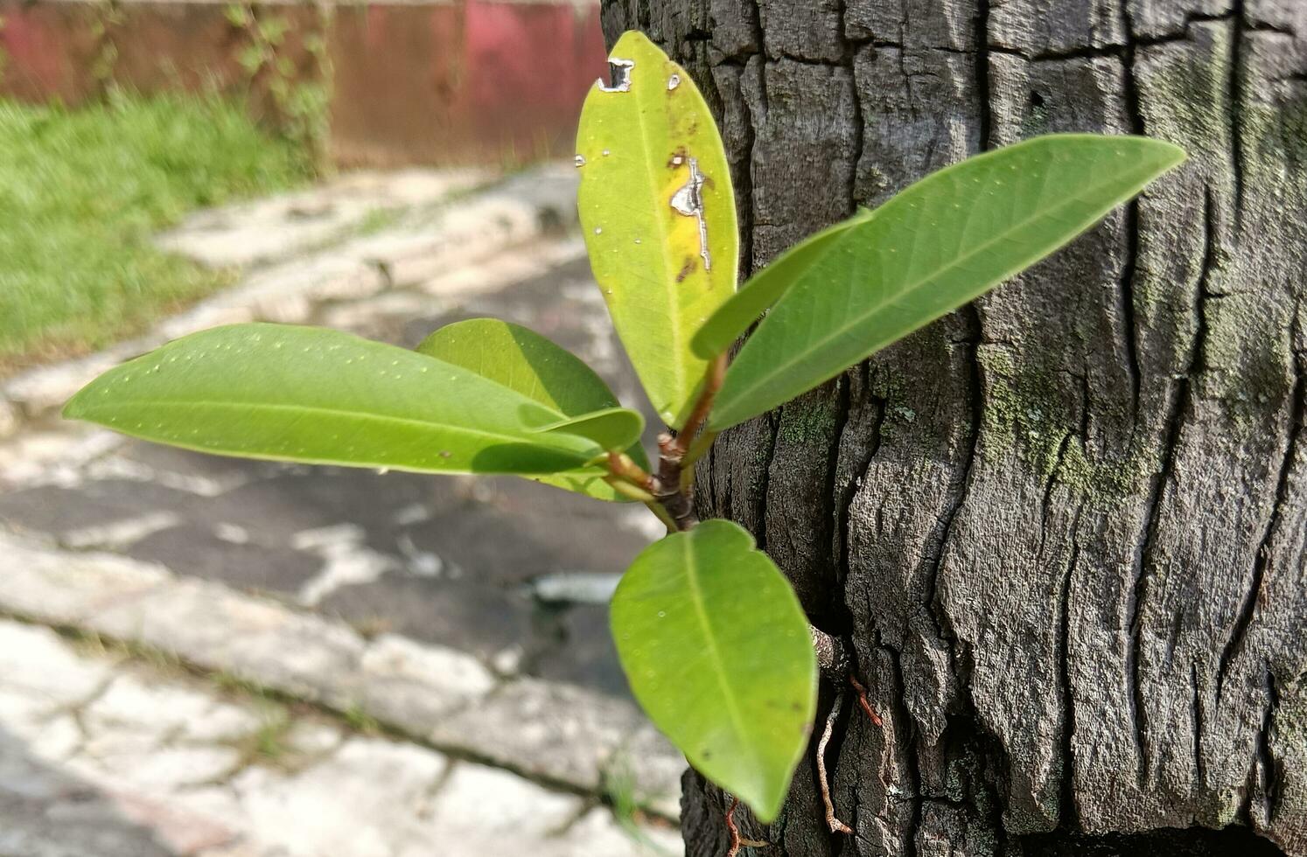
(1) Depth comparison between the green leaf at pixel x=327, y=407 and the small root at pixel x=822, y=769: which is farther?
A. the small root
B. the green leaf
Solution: A. the small root
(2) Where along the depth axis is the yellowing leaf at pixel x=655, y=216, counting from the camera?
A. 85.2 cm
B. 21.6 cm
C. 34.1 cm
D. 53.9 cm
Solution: C. 34.1 cm
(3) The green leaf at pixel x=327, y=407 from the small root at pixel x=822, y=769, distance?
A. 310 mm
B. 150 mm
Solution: B. 150 mm
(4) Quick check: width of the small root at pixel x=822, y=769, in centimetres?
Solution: 0.2 cm.
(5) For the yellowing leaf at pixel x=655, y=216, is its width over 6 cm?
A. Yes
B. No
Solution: B. No
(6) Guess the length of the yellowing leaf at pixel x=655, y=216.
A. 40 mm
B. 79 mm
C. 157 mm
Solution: B. 79 mm
